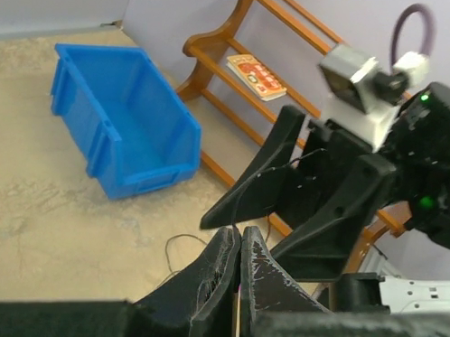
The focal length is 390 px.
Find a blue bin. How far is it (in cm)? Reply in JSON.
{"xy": [132, 124], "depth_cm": 70.8}
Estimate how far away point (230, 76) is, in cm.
69.6
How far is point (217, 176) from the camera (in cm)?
73.5
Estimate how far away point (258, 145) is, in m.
0.851
